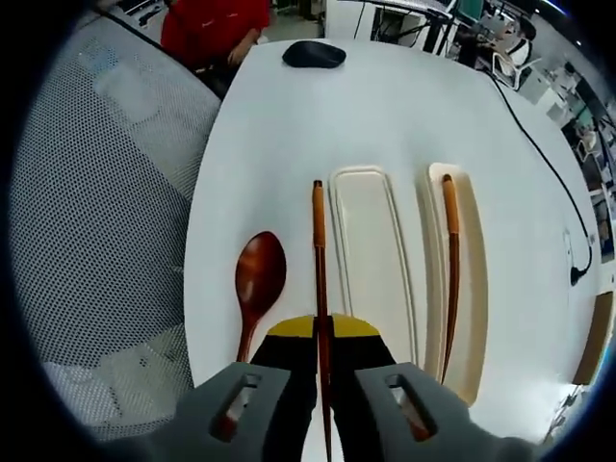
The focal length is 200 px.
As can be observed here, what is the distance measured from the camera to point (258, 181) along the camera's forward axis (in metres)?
0.182

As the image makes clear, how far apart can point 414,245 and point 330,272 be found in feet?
0.246

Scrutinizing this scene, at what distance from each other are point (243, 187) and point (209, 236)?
5.6 centimetres

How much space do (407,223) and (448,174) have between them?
2.83 inches

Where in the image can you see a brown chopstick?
(320, 241)

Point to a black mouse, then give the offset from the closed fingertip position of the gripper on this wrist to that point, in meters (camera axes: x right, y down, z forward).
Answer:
(314, 55), offset (-0.016, -0.314, 0.101)

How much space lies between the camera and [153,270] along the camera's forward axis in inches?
5.67

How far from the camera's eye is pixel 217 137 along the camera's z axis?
204mm

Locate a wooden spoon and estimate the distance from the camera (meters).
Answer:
[257,277], 0.143 meters

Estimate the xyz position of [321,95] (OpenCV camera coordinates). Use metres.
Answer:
(0.006, -0.164, 0.219)

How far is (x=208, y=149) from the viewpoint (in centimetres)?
19.8

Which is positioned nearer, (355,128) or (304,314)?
(304,314)

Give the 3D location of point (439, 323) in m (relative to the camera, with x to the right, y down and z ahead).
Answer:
(0.100, 0.081, 0.131)

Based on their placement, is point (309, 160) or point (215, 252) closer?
point (215, 252)

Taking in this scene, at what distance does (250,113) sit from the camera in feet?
0.701

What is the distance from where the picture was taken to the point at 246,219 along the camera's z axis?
17.0 centimetres

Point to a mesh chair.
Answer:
[107,192]

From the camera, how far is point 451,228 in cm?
15.7

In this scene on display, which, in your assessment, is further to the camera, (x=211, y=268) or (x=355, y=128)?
(x=355, y=128)

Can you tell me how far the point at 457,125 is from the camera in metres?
0.207

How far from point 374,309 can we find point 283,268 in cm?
7.8
